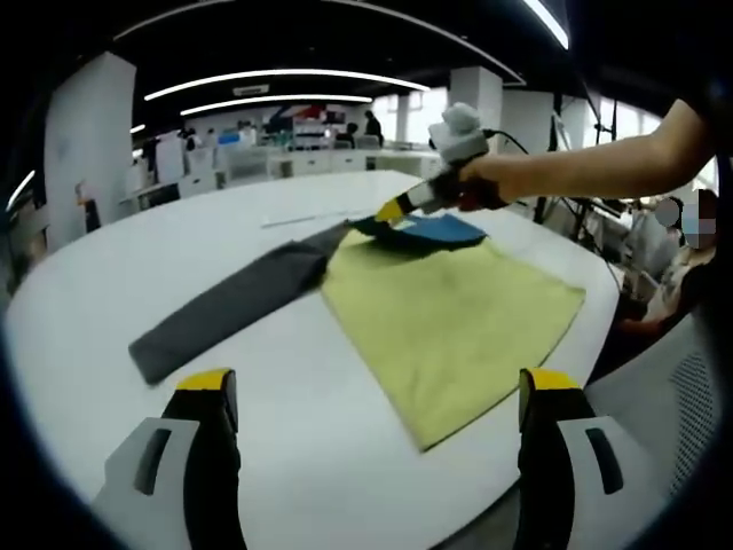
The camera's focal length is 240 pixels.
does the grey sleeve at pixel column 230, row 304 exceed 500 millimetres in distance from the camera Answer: No
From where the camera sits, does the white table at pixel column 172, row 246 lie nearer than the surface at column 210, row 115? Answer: Yes
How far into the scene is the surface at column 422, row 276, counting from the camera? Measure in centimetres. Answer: 33.8 centimetres
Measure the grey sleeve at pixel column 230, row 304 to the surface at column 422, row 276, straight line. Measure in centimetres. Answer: 25.9 centimetres
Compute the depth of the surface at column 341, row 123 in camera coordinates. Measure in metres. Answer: 4.763 metres
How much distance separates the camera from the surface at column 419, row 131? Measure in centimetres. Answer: 515.6 centimetres
